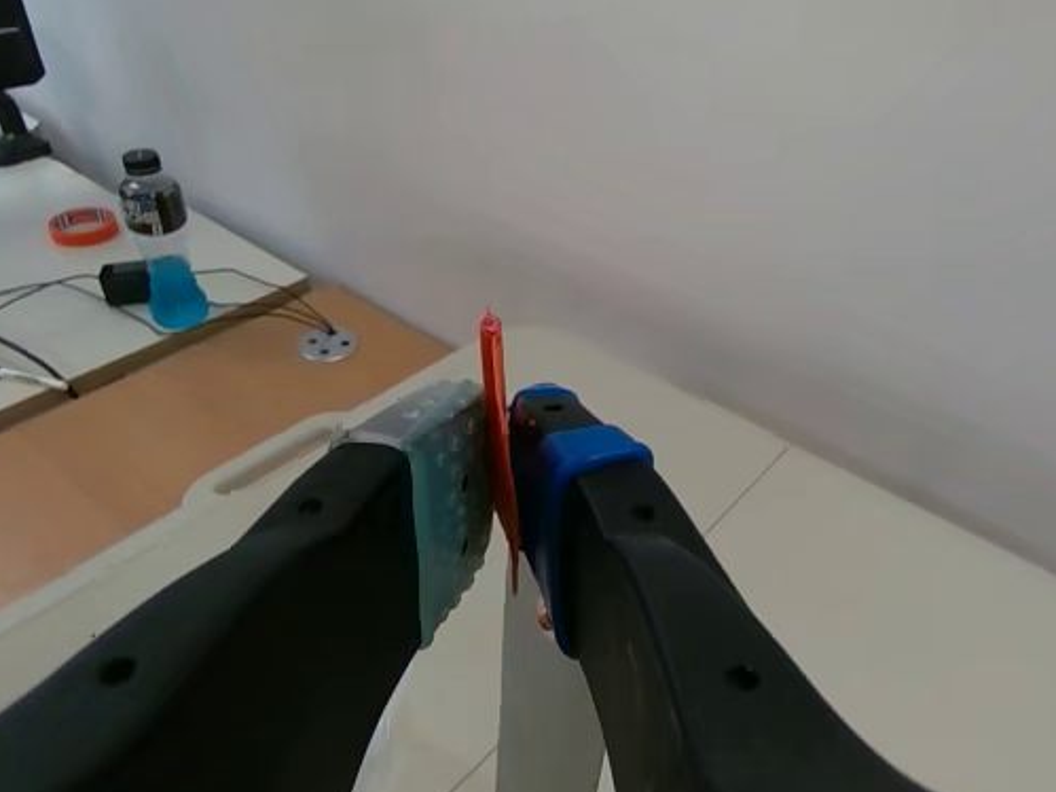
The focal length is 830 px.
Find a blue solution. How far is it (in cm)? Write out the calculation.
Location: (176, 295)
Edge pixels: (178, 257), (178, 329)
Apparent size = 329 - 257 = 72 px
Physical size ≈ 9.2 cm
Depth = focal length · physical size / apparent size = 830 · 9.2 / 72 = 106.1 cm
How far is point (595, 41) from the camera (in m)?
0.74
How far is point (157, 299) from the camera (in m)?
1.06
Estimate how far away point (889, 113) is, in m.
0.61
